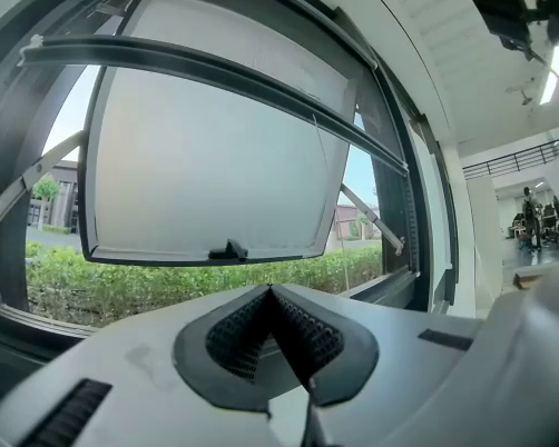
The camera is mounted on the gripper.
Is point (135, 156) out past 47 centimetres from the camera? nope
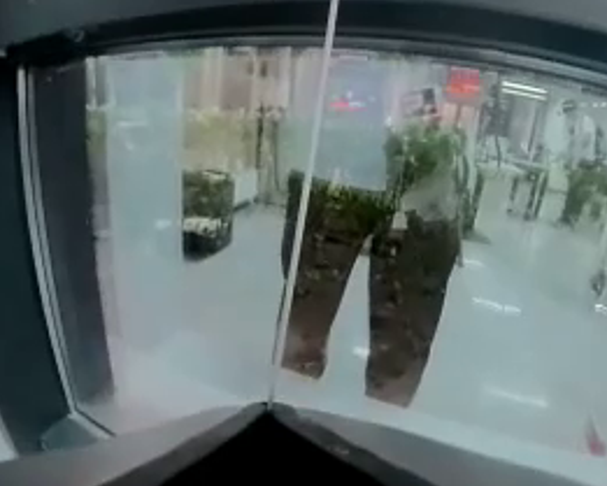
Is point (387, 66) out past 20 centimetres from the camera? yep
